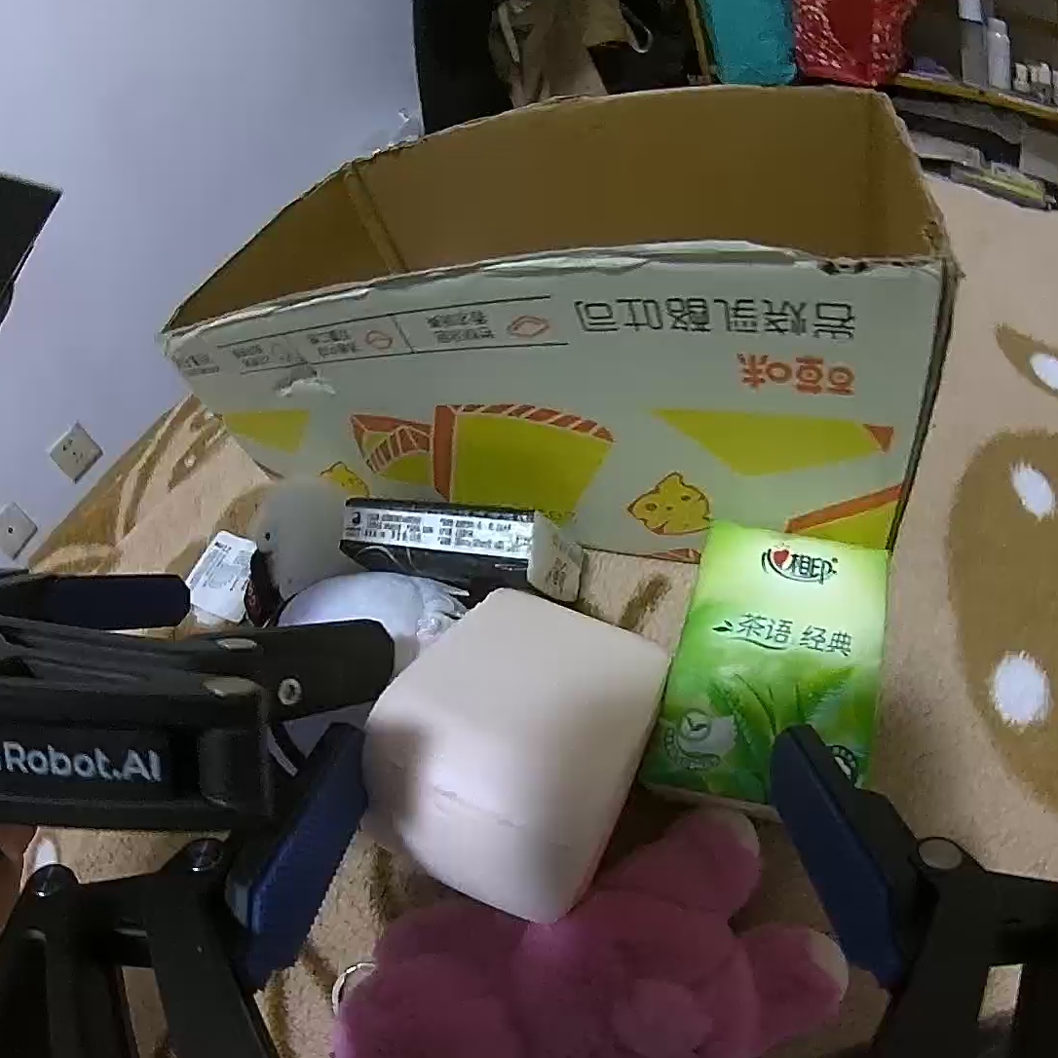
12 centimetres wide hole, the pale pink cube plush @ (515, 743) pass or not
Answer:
Yes.
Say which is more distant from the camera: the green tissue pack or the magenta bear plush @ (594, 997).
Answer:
It would be the green tissue pack.
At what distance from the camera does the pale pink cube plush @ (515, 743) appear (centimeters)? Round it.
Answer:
It's roughly 10 centimetres from the lens.
